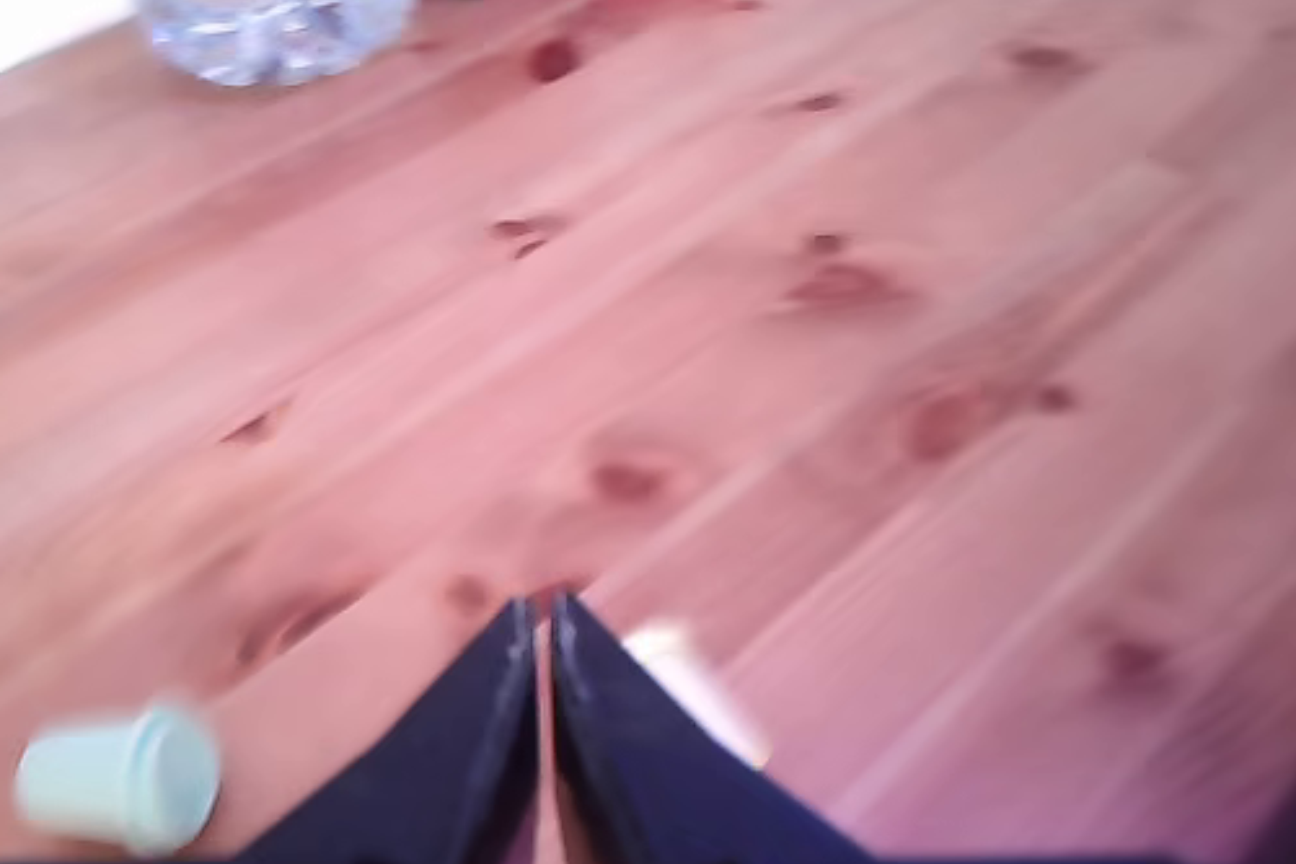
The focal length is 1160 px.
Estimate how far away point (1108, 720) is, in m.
0.314
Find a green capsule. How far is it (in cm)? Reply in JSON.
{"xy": [125, 782], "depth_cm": 29.2}
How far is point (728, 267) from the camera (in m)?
0.463
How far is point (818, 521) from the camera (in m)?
0.370
